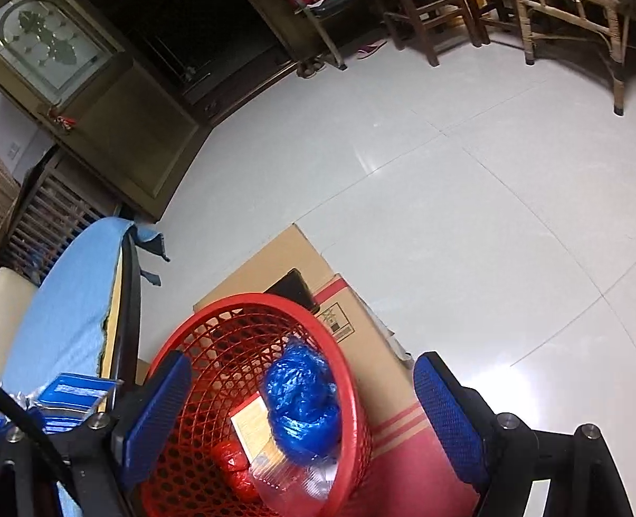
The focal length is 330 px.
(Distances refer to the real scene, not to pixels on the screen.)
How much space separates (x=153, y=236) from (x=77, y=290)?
7.71 inches

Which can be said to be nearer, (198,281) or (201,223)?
(198,281)

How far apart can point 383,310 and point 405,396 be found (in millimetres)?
566

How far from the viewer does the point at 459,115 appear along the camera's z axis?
109.0cm

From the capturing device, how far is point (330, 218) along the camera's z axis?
45.00 inches

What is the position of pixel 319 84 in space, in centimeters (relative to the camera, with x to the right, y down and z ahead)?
(1.9, -108.9, 183.7)

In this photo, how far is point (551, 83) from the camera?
0.92 m

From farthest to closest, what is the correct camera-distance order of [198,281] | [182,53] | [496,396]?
[182,53]
[198,281]
[496,396]

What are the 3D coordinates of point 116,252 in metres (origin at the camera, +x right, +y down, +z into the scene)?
(-0.288, -0.010, 0.403)

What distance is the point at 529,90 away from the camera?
96.7 centimetres

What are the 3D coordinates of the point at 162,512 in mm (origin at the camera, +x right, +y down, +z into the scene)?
(-135, 227, 199)

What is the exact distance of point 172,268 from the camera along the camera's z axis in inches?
59.48

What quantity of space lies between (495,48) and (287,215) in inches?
53.15

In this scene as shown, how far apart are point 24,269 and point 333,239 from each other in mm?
2524

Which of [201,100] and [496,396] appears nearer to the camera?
[496,396]

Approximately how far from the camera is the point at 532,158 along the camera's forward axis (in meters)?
0.83

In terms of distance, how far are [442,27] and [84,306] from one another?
6.928ft

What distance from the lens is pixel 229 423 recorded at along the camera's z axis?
1.136 ft

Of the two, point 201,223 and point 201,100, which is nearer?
point 201,223

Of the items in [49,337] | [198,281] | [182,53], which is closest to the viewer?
[49,337]

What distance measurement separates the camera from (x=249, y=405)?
324 millimetres

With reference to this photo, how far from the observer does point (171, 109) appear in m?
2.02

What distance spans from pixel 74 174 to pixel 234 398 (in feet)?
7.01
